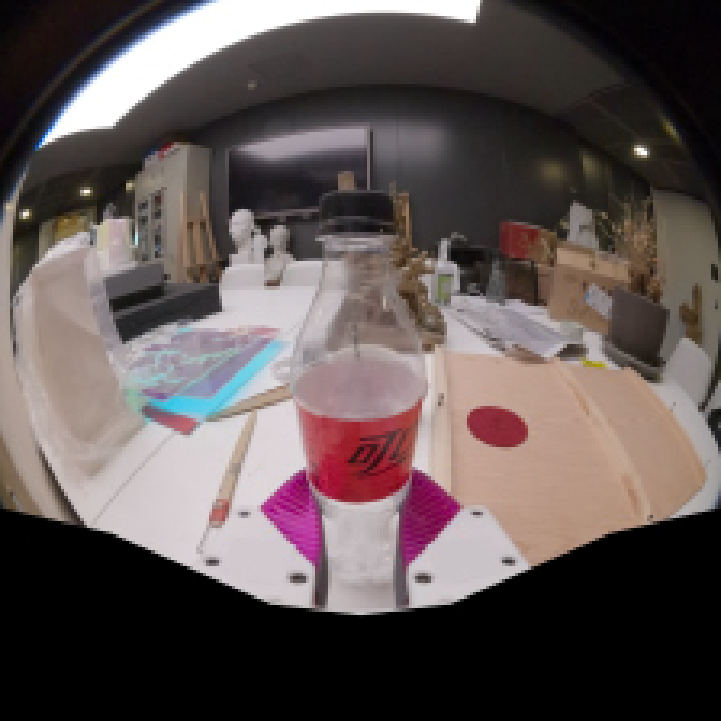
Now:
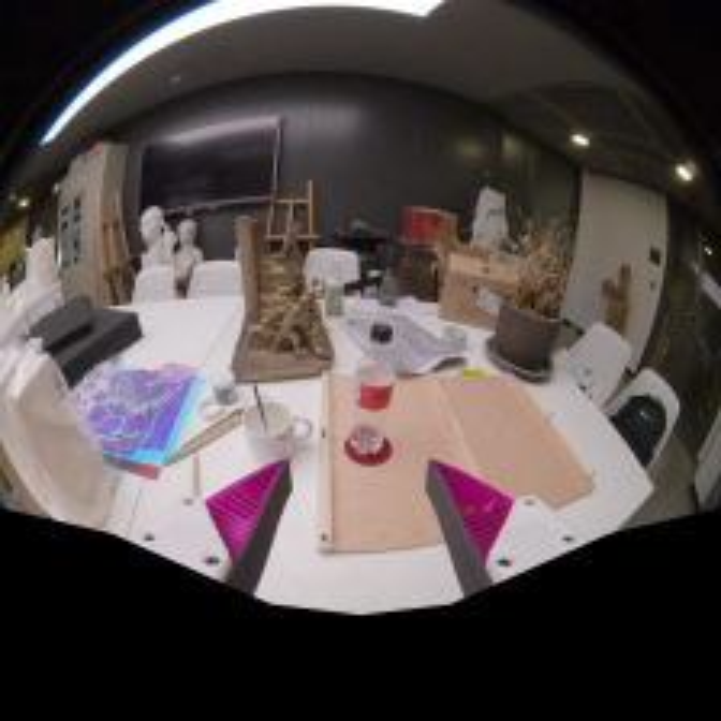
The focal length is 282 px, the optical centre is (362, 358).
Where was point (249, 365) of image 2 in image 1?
[344, 331]
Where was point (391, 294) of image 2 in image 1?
[498, 295]
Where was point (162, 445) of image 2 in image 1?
[211, 392]
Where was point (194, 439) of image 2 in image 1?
[257, 396]
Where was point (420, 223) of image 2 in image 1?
[517, 237]
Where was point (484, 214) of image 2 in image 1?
[576, 229]
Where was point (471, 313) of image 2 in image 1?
[581, 313]
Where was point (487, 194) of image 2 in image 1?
[577, 210]
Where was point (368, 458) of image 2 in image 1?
[497, 436]
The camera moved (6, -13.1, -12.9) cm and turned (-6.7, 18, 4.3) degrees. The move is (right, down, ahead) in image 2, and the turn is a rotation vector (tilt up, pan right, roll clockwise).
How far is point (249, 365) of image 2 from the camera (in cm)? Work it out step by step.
In image 1: (344, 331)
Lens distortion: small
Without the rotation = (344, 331) rotated by (6.7, -18, -4.3) degrees = (245, 299)
Disparity in y = 299 - 365 = -66 px
Pixels from centre = 299 - 358 = -59 px
Depth = (focal length · move down - pixels from centre · move ahead) / disparity = (282 · (-13.1) - (-59) · (-12.9)) / (-66) = (-3694.2 - 761.1) / (-66) = -4455.3 / (-66) = 67.5 cm
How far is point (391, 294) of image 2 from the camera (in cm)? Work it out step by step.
In image 1: (498, 295)
Lens distortion: too large to triangulate
Depth by eye ≈ 116.2 cm
